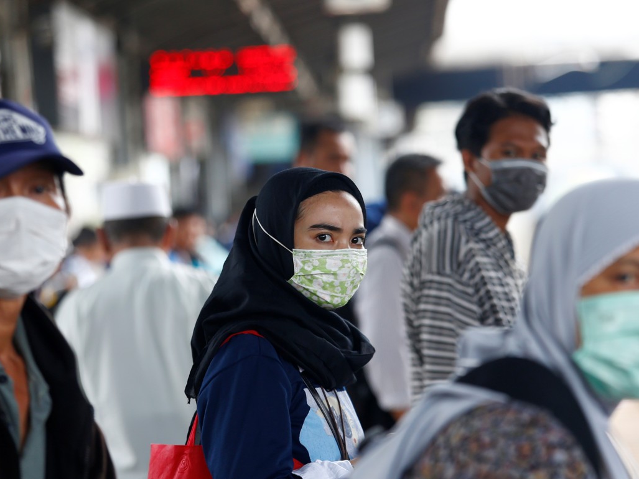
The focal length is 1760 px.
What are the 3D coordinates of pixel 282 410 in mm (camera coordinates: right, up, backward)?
(-68, -317, -3255)

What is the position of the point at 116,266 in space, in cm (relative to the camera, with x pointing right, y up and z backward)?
(-78, -10, -673)

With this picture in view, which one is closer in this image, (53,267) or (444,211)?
(53,267)

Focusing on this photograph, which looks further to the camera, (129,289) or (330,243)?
(129,289)

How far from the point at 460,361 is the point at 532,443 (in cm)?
48

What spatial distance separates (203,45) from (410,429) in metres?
21.9

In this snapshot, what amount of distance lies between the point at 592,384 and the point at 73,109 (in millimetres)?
13295

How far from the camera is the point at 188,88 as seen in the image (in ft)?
62.9

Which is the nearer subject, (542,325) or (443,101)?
(542,325)

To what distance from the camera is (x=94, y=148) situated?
686 inches

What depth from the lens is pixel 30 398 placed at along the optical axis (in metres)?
3.84

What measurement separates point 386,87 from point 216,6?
1903 cm

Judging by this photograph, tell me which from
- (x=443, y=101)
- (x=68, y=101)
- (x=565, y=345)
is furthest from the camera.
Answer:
(x=443, y=101)

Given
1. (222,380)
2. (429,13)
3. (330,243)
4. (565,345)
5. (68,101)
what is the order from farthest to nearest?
(429,13), (68,101), (330,243), (222,380), (565,345)

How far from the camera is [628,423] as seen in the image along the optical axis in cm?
2015

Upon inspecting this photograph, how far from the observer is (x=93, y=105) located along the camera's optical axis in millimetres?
17217

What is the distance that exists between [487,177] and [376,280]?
6.71 feet

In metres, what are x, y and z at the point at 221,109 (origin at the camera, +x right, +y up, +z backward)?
(-1.98, 2.63, -35.49)

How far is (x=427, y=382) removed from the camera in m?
5.35

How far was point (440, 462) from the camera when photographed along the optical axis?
7.55 feet

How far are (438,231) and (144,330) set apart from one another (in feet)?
4.38

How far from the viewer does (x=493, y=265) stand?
5.25 meters

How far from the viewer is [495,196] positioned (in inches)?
220
